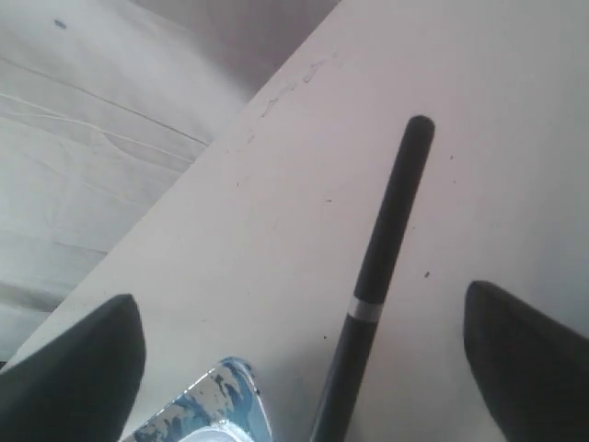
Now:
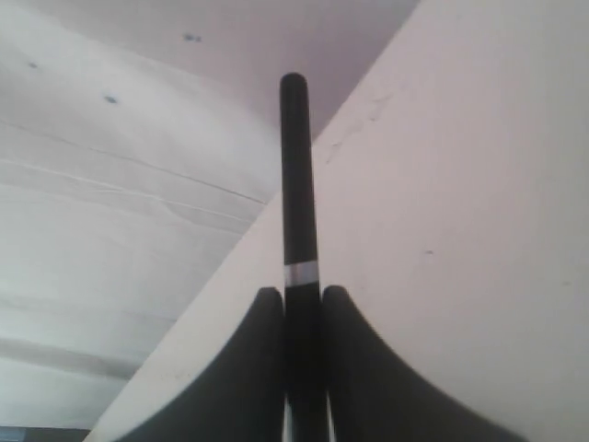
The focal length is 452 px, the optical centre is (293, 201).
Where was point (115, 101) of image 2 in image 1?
[64, 26]
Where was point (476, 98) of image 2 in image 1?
[385, 75]
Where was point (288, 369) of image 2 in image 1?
moved
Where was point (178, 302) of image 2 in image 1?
[112, 236]
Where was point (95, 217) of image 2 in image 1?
[32, 142]
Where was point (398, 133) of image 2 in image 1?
[324, 95]
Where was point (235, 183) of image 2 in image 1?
[178, 125]
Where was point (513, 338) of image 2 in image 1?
hidden
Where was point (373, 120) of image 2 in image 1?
[306, 81]
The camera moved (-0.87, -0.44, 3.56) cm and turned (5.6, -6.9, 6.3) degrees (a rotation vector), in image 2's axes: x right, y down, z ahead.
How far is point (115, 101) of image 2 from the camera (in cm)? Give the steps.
In image 1: (64, 26)
Lens distortion: small
With the camera's turn undone = (64, 26) rotated by (-5.6, 6.9, -6.3) degrees = (120, 104)
Disparity in x = 120 - 115 = 5 px, too small to triangulate
Estimated depth ≈ 41.0 cm
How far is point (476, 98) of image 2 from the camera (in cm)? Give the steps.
In image 1: (385, 75)
Lens distortion: small
With the camera's turn undone = (385, 75) rotated by (-5.6, 6.9, -6.3) degrees = (428, 106)
Disparity in x = 428 - 476 = -48 px
Pixels from centre = 428 - 293 = 135 px
Depth = (focal length · move right - pixels from centre · move ahead) / disparity = (452 · (-0.87) - 135 · 3.56) / (-48) = (-393.24 - 480.6) / (-48) = -873.84 / (-48) = 18.2 cm
